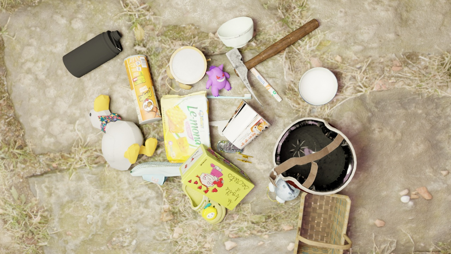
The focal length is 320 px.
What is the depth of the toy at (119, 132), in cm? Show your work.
Edges: (94, 100), (153, 154)
Real size ≈ 26.8 cm
Apparent size = √((153 − 94)² + (154 − 100)²) = 80 px
Distance = focal length × real size ÷ apparent size = 320 × 26.8 ÷ 80 = 107.2 cm
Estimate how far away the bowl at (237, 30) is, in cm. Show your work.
Edges: (217, 32), (253, 32)
Real size ≈ 11.6 cm
Apparent size = 253 − 217 = 36 px
Distance = focal length × real size ÷ apparent size = 320 × 11.6 ÷ 36 = 103.1 cm
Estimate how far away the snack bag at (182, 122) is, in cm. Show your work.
Edges: (182, 95), (182, 162)
Real size ≈ 22.4 cm
Apparent size = 162 − 95 = 67 px
Distance = focal length × real size ÷ apparent size = 320 × 22.4 ÷ 67 = 107.0 cm
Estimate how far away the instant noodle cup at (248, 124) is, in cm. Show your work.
Edges: (257, 112), (230, 142)
Real size ≈ 12.8 cm
Apparent size = √((257 − 230)² + (142 − 112)²) = 40 px
Distance = focal length × real size ÷ apparent size = 320 × 12.8 ÷ 40 = 102.4 cm
